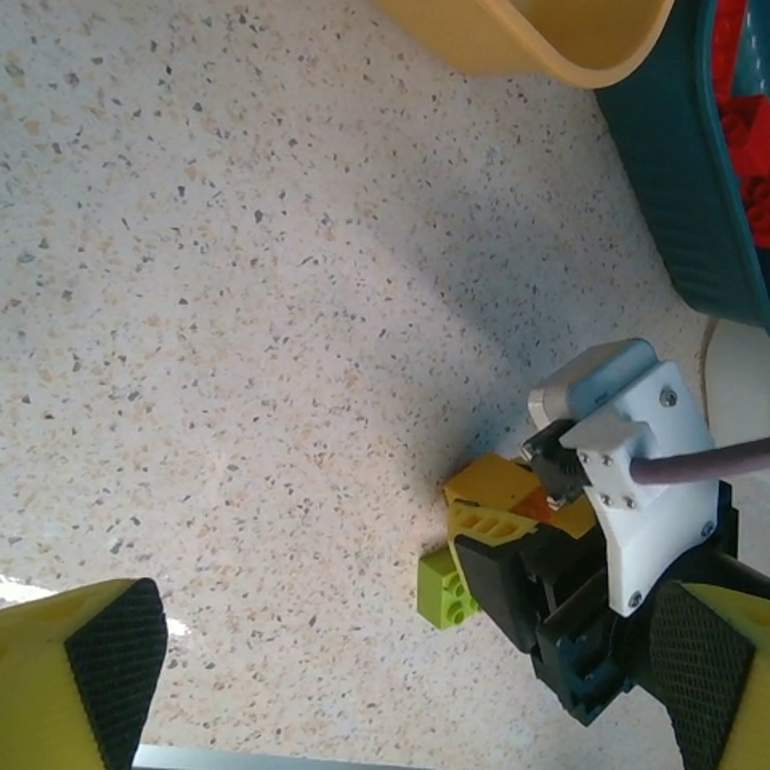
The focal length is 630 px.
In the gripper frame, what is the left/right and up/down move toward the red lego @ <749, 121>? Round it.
8 in right, 2 in up
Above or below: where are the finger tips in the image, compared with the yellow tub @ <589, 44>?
below
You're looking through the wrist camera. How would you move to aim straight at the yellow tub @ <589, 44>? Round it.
3 in right, 3 in up
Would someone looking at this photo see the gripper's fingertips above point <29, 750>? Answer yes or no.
yes
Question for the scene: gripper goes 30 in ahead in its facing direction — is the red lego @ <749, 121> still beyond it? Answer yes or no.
no
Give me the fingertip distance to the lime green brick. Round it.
9 in
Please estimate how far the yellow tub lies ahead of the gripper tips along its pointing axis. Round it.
8 in
